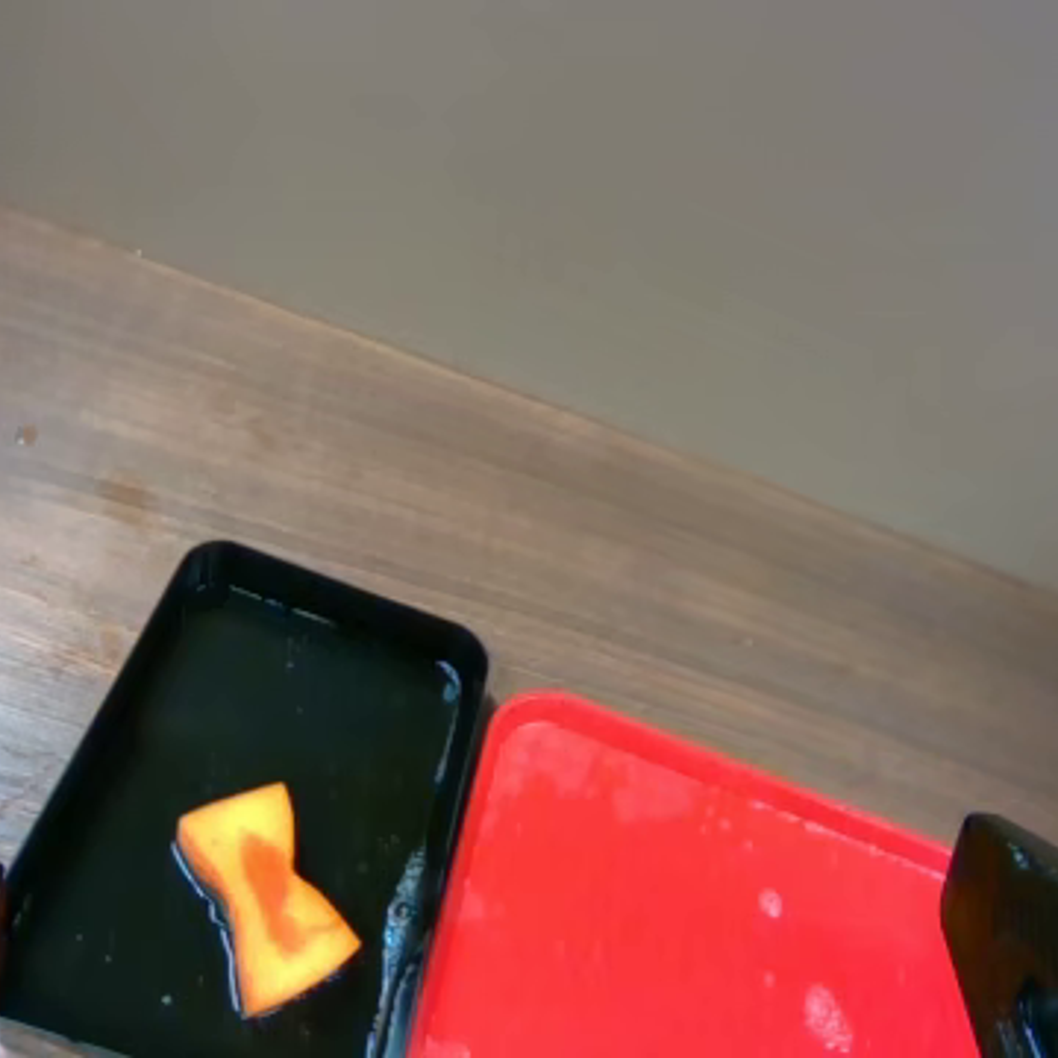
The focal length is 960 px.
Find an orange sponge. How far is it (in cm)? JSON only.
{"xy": [265, 900], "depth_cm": 43.4}
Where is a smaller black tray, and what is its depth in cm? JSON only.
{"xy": [119, 794], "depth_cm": 47.6}
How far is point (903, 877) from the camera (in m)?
0.592
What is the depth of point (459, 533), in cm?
67.4
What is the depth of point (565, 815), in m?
0.547
